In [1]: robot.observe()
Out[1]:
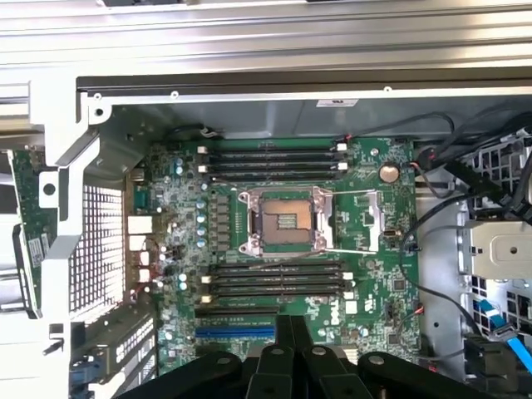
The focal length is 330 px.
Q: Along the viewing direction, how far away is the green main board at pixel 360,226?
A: 14.1 inches
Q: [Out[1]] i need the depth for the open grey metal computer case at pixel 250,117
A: 11.1 inches
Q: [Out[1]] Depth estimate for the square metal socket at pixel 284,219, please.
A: 14.1 inches
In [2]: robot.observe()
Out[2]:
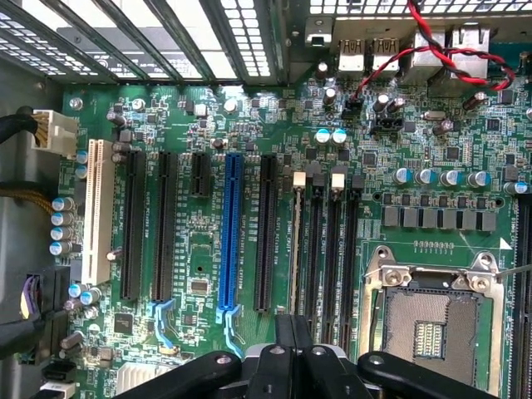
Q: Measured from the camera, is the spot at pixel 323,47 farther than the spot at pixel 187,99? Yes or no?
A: no
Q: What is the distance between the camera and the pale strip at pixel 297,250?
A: 7.5 inches
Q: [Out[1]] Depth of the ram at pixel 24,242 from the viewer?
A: 11.5 inches
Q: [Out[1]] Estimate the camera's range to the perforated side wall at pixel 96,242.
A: 10.6 inches
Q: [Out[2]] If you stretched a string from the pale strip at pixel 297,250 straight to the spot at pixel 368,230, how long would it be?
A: 1.7 inches
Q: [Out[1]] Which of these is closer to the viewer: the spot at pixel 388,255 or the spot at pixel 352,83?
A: the spot at pixel 352,83
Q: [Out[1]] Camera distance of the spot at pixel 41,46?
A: 15.1 inches
